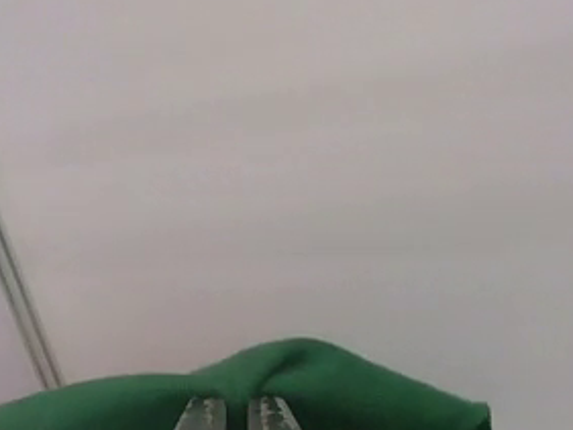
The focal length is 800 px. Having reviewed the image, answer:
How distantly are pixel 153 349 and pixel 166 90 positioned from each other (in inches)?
15.69

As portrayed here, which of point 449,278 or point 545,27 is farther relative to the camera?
point 449,278

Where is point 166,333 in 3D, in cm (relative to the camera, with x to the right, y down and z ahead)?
(-17.8, 17.6, 116.3)

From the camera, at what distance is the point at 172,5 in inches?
38.27

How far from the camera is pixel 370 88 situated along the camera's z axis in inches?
35.64

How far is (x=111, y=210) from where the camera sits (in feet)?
3.69

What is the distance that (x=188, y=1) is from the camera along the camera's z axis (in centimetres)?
96.1

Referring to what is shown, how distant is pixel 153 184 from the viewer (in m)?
1.08

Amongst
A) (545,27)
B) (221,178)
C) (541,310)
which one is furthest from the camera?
(221,178)

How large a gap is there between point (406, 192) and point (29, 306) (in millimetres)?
666

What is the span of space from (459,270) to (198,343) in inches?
16.03

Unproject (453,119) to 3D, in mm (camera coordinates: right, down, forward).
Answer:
(178, -100, 877)

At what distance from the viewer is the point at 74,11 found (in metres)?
1.03

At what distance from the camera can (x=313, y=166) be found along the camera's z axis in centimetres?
96.8

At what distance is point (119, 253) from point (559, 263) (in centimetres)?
60.2

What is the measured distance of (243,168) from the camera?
100.9 centimetres

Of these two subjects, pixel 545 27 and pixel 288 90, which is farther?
pixel 288 90

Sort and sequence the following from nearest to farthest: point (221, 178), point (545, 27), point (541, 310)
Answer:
point (545, 27)
point (541, 310)
point (221, 178)

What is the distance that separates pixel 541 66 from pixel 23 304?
2.791ft

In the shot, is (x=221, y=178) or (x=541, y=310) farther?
(x=221, y=178)

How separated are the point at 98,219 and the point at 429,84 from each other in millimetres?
517

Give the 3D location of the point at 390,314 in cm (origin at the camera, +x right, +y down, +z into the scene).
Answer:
(12.9, 12.5, 99.2)

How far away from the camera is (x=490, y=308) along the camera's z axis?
93.3 centimetres
